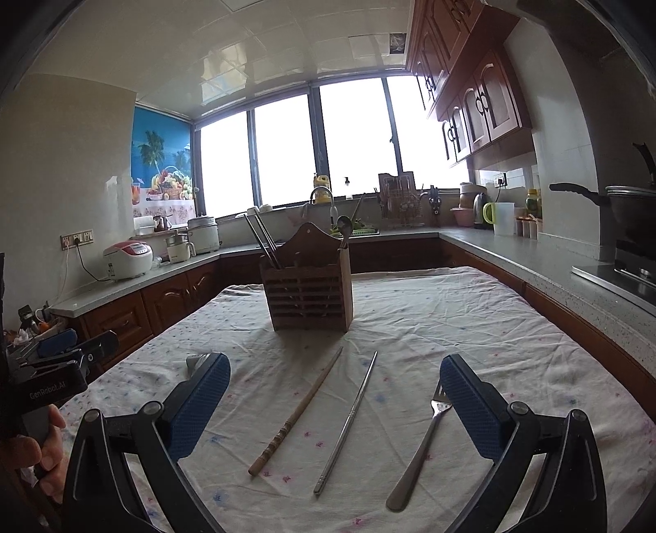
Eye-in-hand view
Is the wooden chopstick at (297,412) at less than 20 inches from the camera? yep
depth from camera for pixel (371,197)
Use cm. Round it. 201 centimeters
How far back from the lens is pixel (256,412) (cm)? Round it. 24 centimeters
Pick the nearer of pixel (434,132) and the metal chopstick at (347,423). the metal chopstick at (347,423)
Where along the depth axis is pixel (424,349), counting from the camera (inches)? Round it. 13 inches
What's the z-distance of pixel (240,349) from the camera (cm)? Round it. 39 centimeters
